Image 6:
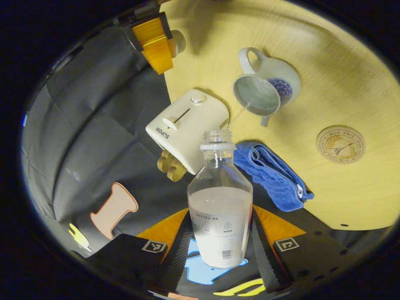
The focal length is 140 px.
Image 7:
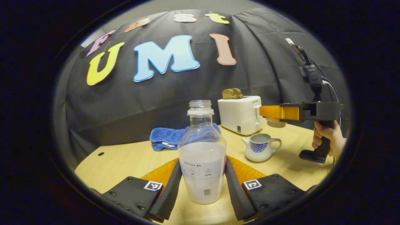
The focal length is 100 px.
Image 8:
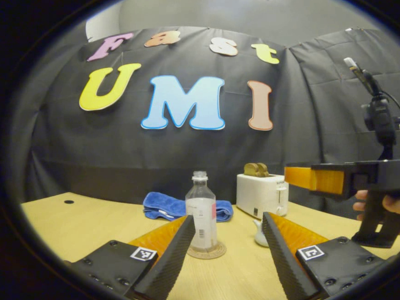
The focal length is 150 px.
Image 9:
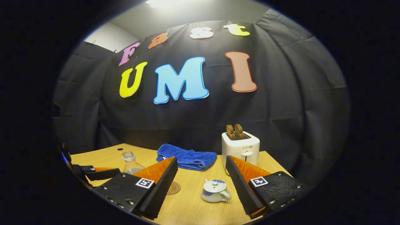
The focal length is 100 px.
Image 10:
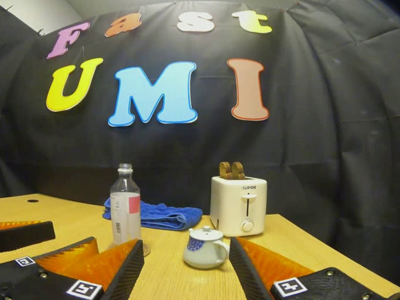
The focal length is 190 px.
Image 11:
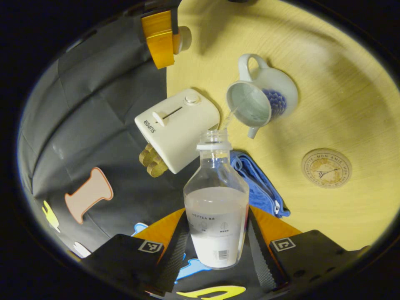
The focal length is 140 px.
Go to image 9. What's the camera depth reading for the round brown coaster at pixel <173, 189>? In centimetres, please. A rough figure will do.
roughly 22 centimetres

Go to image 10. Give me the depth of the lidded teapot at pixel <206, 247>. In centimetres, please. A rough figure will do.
roughly 28 centimetres

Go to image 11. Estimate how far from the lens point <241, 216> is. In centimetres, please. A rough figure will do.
roughly 9 centimetres

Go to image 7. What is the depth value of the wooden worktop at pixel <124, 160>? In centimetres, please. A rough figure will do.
roughly 32 centimetres

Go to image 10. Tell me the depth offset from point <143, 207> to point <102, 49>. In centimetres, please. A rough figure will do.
roughly 14 centimetres

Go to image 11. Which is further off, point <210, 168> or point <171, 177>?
point <171, 177>

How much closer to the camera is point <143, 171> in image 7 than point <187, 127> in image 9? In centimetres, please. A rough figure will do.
30 centimetres

